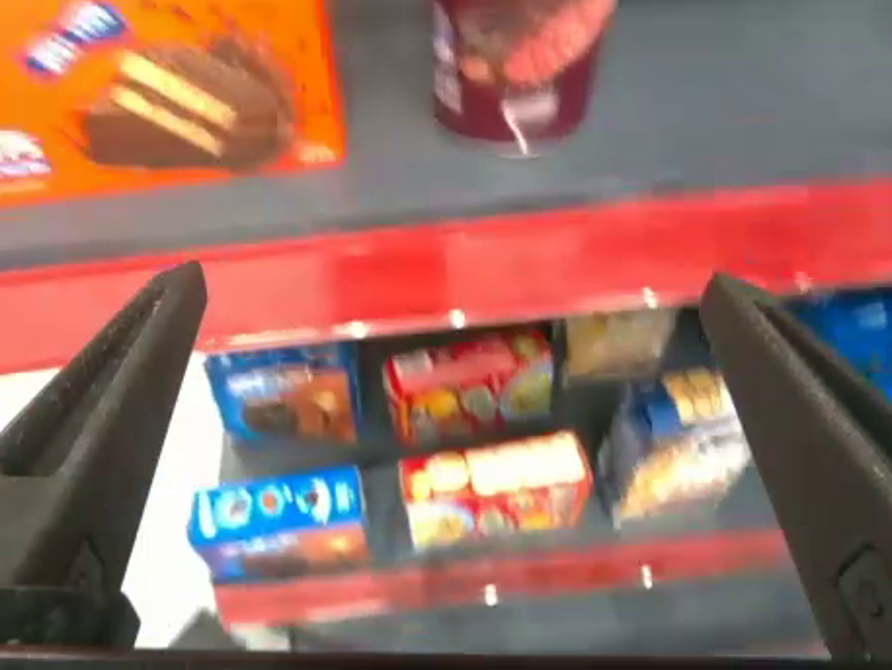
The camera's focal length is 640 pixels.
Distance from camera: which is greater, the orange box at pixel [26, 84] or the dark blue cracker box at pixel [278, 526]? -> dark blue cracker box
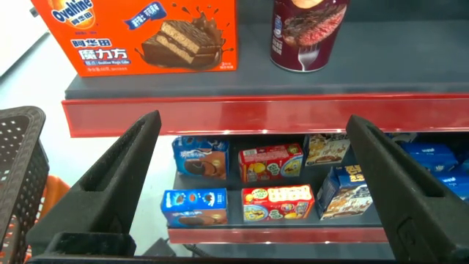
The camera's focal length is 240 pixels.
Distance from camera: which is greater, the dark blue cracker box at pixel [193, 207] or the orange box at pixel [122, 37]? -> dark blue cracker box
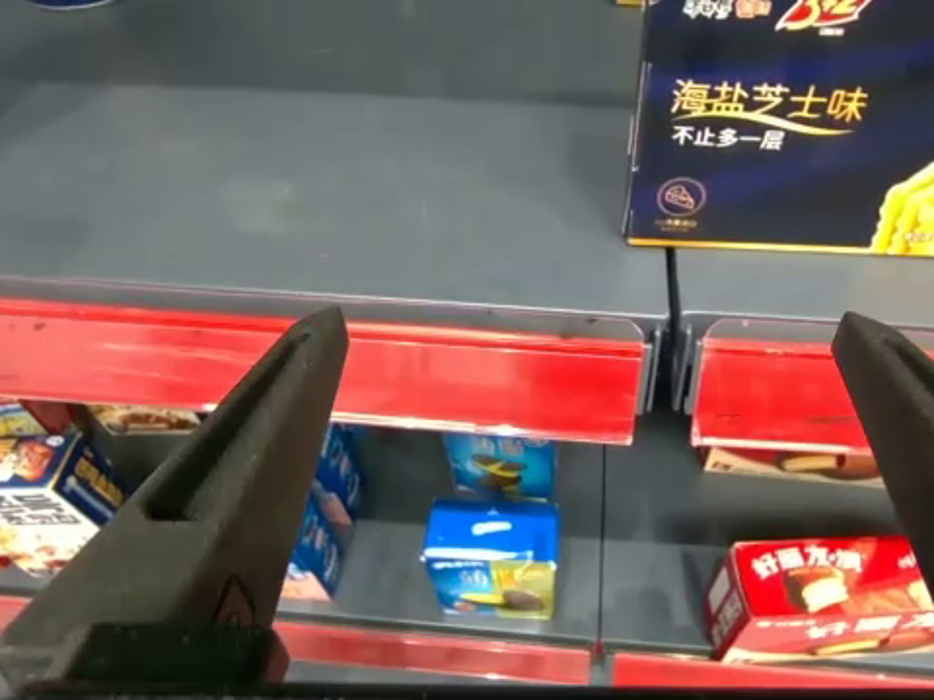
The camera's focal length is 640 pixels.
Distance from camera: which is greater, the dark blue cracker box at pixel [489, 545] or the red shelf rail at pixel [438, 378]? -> dark blue cracker box
